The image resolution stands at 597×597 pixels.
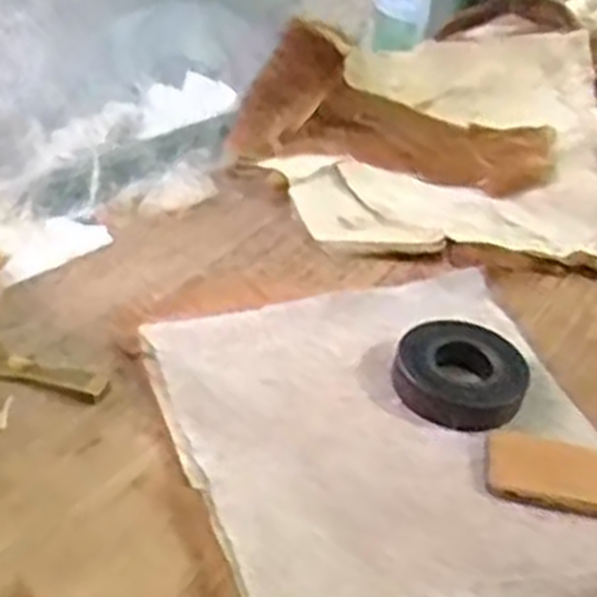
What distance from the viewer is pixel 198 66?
2.530 m

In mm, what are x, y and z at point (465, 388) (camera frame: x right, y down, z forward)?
(110, 60, 634)

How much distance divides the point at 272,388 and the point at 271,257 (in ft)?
0.593

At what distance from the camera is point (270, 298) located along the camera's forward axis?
710 millimetres

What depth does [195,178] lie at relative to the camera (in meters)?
0.818

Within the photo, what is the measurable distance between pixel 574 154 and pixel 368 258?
0.797ft

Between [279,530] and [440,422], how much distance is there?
145 mm

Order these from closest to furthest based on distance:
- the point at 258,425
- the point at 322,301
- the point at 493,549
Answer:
1. the point at 493,549
2. the point at 258,425
3. the point at 322,301

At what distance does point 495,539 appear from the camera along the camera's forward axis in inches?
21.30

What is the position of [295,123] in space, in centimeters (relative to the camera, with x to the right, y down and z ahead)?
(-0.3, -15.3, 86.1)

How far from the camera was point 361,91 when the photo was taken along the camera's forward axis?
0.925 metres

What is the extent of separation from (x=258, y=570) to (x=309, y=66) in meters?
0.497

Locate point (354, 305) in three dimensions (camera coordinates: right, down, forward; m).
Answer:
(0.041, 0.006, 0.715)

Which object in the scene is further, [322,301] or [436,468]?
[322,301]

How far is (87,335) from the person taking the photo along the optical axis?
0.665m

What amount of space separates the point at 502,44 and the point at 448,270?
1.066ft

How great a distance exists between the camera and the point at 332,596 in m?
0.499

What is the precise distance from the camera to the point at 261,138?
2.859 ft

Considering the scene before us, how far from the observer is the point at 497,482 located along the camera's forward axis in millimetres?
573

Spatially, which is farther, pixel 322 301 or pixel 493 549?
pixel 322 301

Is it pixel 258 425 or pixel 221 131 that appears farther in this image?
pixel 221 131

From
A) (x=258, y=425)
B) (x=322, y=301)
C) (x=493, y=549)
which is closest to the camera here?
(x=493, y=549)

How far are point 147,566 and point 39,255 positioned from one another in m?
0.319
